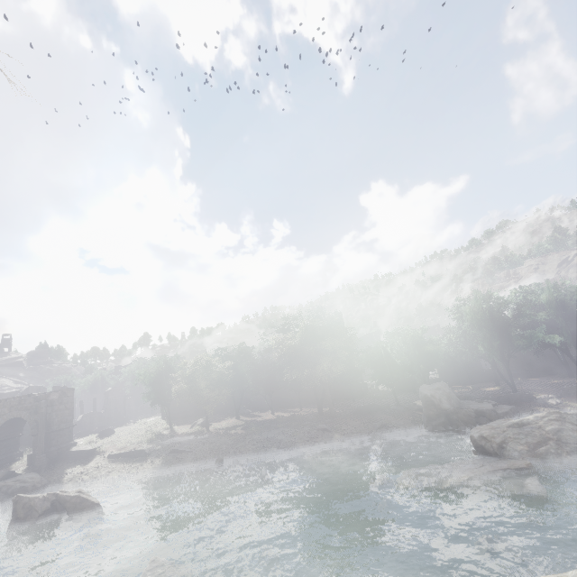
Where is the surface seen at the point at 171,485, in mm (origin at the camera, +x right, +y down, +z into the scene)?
(-8777, 14808, 21688)

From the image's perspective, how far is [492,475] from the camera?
16.0m

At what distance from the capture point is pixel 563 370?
42625mm

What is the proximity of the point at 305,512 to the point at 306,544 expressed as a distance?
277 cm

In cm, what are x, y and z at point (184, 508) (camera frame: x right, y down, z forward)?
(-671, 1414, 1858)

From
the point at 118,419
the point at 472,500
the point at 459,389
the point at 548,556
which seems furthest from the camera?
the point at 118,419

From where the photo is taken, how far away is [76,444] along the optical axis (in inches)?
1173

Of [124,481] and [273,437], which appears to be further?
[273,437]

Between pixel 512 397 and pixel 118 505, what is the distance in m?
37.0

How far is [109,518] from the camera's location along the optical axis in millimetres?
18484

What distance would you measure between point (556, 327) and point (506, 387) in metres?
9.43

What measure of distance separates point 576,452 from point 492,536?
10.1 metres

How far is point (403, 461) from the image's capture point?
21.8m

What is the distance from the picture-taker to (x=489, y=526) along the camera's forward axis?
1363cm

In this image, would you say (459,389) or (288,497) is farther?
(459,389)

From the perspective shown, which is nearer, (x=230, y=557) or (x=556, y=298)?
(x=230, y=557)

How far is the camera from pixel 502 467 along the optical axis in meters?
16.2

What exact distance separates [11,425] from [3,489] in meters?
9.98

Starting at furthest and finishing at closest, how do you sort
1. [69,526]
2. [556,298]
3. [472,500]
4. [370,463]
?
[556,298] → [370,463] → [69,526] → [472,500]

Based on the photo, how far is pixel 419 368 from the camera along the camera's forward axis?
3406cm

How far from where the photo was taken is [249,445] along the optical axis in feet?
86.8

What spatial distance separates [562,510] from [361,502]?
9.59m

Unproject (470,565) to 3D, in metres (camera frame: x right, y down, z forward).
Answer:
(7.17, 10.95, 11.39)
